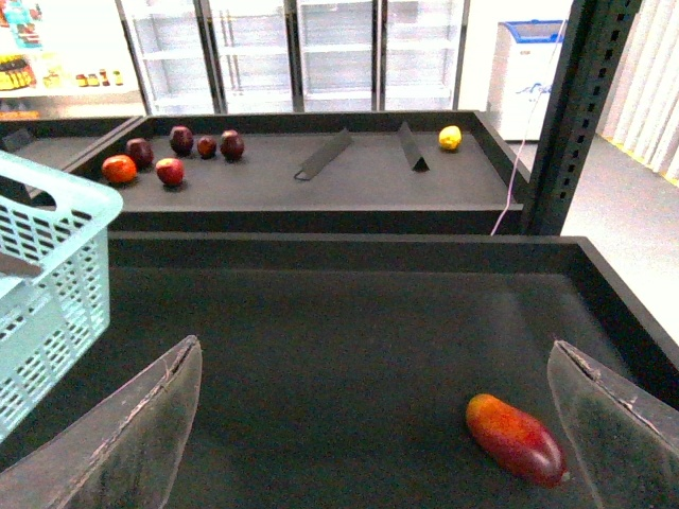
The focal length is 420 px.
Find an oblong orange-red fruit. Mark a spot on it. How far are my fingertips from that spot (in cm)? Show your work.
Where the fingertips would meet: pixel (372, 354), depth ~ 10.0 cm
Oblong orange-red fruit: pixel (515, 437), depth ~ 46.8 cm
Forward = object depth - fingertip depth = 46.8 - 10.0 = 36.8 cm
Right of the fingertips ~ 18.8 cm
Down from the fingertips ~ 17.6 cm
Straight-line distance = sqrt(forward**2 + right**2 + down**2) = sqrt(36.8**2 + 18.8**2 + 17.6**2) = 44.9 cm
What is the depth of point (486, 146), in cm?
130.2
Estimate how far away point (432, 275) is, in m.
0.81
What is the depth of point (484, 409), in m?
0.51
